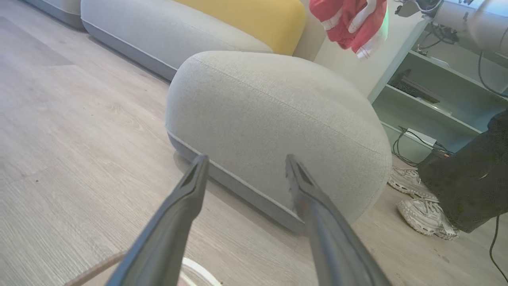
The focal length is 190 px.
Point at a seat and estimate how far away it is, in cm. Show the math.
Pixel: (278, 111)
Opposite edges: (182, 64), (378, 197)
Span in the image = √((378 − 182)² + (197 − 64)²) = 237 px
Physical span ≈ 57.0 cm
Depth = focal length × physical span ÷ span in the image = 190 × 57.0 ÷ 237 = 45.7 cm
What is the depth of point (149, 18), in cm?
100.4
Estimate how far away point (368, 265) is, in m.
0.05
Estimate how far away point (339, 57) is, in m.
1.64
